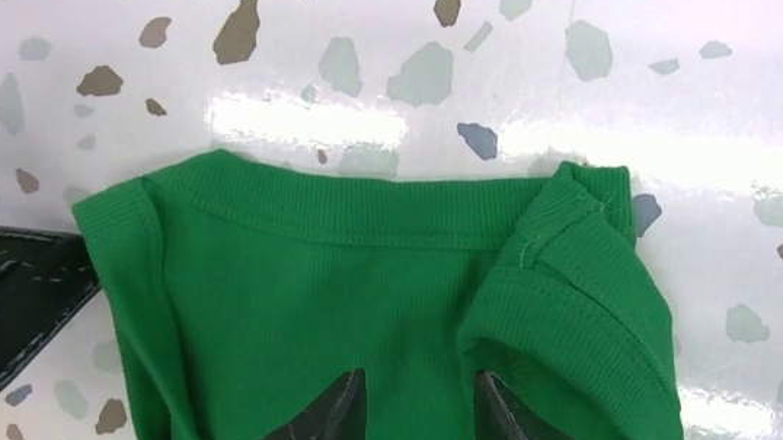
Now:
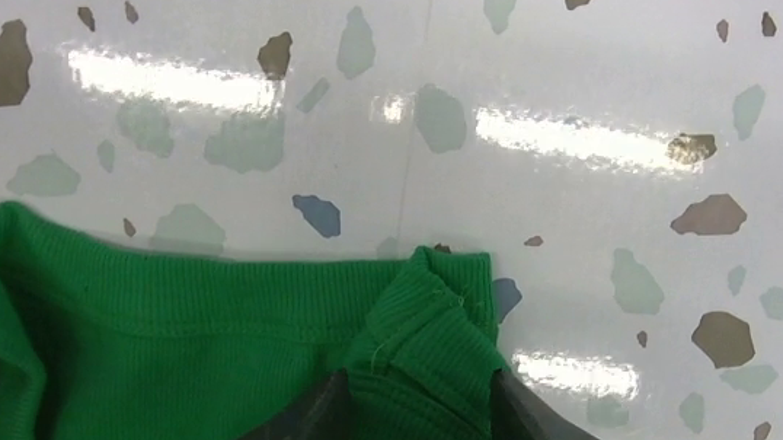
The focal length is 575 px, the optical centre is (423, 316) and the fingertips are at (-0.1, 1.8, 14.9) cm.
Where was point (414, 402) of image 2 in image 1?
[558, 292]
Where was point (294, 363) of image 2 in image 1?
[451, 266]
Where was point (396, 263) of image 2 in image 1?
[544, 179]
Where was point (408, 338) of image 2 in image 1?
[553, 238]
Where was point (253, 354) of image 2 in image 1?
[419, 260]
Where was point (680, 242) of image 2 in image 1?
out of view
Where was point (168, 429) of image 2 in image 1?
[345, 326]
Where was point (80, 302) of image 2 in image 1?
[275, 220]
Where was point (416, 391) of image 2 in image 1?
[561, 282]
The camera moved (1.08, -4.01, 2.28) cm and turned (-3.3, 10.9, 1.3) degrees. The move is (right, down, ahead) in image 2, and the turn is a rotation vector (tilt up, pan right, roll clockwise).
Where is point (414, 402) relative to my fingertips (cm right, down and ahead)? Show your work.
Match in image 1: (558, 292)
Lens distortion: small
Corrected for the turn = (558, 292) rotated by (3.3, -10.9, -1.3) degrees = (446, 258)
Shift in y = 258 - 402 = -144 px
Pixels from centre = 258 - 316 = -58 px
Depth = (focal length × move down - pixels from centre × move ahead) / shift = (575 × (-4.01) - (-58) × 2.28) / (-144) = (-2305.75 - (-132.24)) / (-144) = -2173.51 / (-144) = 15.1 cm
Right of the camera = (x - centre x) × depth / focal length = (414 - 423) × 15.1 / 575 = -0.2 cm
Down from the camera = (y - centre y) × depth / focal length = (402 - 316) × 15.1 / 575 = 2.3 cm
Offset = (right, down, depth) - fingertips = (-0.2, 2.3, 15.1) - (-0.1, 1.8, 14.9) = (-0.1, 0.5, 0.2) cm
Between the fingers? yes
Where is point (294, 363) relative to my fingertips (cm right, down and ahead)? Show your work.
Match in image 1: (451, 266)
Lens distortion: small
Corrected for the turn = (451, 266) rotated by (3.3, -10.9, -1.3) degrees = (339, 232)
Shift in y = 232 - 363 = -131 px
Pixels from centre = 232 - 316 = -84 px
Depth = (focal length × move down - pixels from centre × move ahead) / shift = (575 × (-4.01) - (-84) × 2.28) / (-131) = (-2305.75 - (-191.52)) / (-131) = -2114.23 / (-131) = 16.1 cm
Right of the camera = (x - centre x) × depth / focal length = (294 - 423) × 16.1 / 575 = -3.6 cm
Down from the camera = (y - centre y) × depth / focal length = (363 - 316) × 16.1 / 575 = 1.3 cm
Offset = (right, down, depth) - fingertips = (-3.6, 1.3, 16.1) - (-0.1, 1.8, 14.9) = (-3.5, -0.5, 1.2) cm
Between the fingers? maybe
